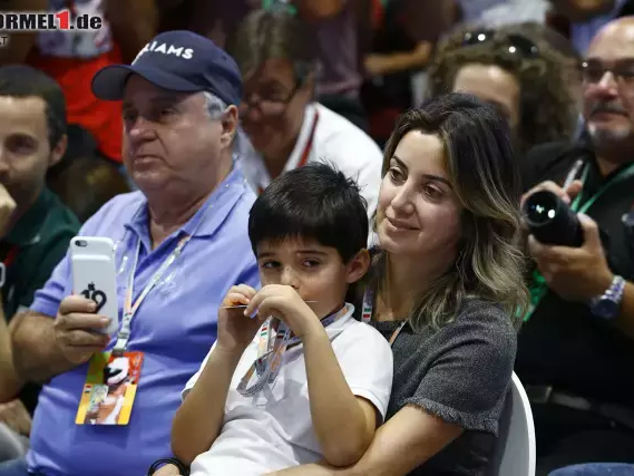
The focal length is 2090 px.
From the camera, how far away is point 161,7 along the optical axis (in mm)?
8800

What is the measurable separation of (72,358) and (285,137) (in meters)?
2.85

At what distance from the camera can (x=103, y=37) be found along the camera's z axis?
26.6 ft

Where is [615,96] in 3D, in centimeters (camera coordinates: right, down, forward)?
(86, -41, 602)

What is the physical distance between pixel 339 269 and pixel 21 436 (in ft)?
5.63

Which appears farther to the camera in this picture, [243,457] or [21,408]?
[21,408]

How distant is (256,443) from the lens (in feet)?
12.7

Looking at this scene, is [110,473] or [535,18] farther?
[535,18]

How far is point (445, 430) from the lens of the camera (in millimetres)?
3757

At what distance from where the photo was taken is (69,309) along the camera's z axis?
4.72 m

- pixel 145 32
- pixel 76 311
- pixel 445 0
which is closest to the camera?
pixel 76 311

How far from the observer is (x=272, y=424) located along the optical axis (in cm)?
392

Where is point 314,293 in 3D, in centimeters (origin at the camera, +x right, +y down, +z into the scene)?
(0, 11, 398)

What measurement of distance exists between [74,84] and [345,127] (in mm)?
1121

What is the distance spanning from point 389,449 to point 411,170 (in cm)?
64

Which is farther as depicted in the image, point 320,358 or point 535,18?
point 535,18

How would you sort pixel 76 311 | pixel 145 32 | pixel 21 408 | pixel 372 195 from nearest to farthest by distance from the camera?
pixel 76 311, pixel 21 408, pixel 372 195, pixel 145 32

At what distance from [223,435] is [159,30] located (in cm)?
492

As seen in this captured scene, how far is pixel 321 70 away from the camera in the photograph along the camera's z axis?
9.25 metres

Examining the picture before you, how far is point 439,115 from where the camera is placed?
408 centimetres

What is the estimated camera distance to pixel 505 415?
4068 millimetres

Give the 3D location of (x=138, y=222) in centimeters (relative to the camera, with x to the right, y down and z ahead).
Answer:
(-46, -4, 533)

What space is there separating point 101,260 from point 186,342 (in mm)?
340
